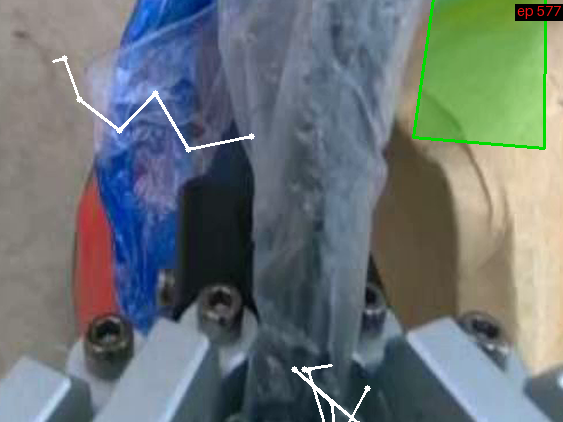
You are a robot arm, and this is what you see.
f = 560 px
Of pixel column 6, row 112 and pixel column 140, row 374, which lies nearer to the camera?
The closer one is pixel column 140, row 374.
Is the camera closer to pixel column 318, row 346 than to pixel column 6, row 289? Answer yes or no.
Yes
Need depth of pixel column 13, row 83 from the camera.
About 14.6 inches.
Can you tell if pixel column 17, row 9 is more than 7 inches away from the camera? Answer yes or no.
Yes
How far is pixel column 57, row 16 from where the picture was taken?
About 16.1 inches.
